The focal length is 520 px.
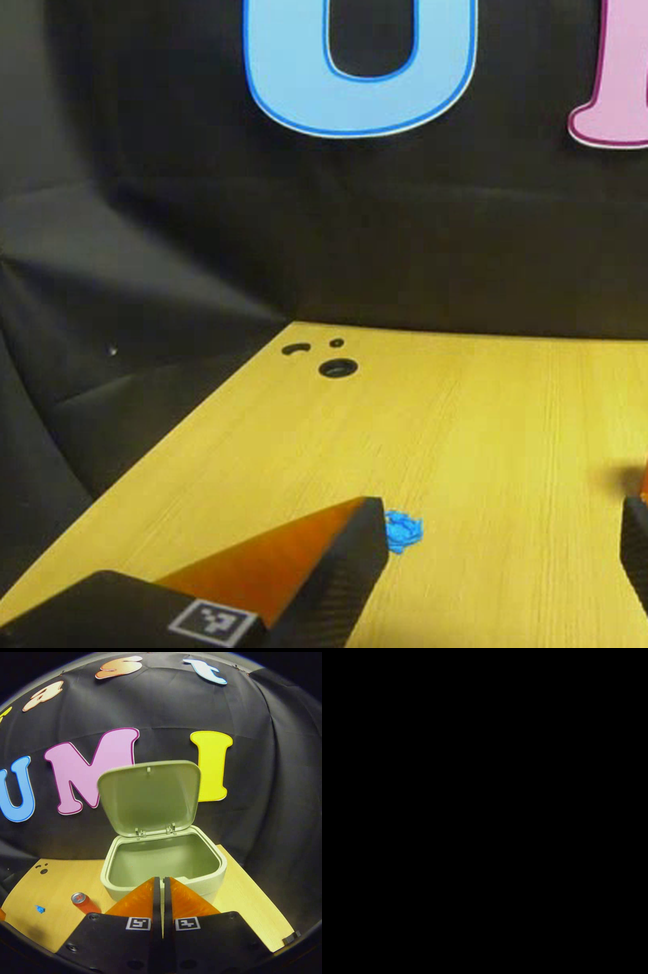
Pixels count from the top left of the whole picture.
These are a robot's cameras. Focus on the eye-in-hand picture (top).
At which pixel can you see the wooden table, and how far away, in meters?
(500, 443), 0.493 meters

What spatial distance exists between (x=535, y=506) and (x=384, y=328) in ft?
1.344

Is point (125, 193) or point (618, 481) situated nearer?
point (618, 481)

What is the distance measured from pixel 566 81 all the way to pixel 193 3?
49.8cm

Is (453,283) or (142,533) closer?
(142,533)

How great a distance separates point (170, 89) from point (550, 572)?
0.758m

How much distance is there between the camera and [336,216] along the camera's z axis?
651mm

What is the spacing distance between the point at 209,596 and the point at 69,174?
786 millimetres

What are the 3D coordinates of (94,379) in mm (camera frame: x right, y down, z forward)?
(-397, 110, 803)

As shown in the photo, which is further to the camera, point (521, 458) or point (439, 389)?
point (439, 389)

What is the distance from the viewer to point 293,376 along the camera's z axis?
673mm

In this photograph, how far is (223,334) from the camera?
0.816 meters

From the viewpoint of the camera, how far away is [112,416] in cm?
78.9

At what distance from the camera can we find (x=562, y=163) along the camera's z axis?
50.5 cm

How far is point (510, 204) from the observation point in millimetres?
557

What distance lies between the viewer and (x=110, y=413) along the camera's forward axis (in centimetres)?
79.2

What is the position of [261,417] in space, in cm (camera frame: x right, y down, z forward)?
(-7.8, 12.4, 59.5)

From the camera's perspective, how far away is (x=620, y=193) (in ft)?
1.630
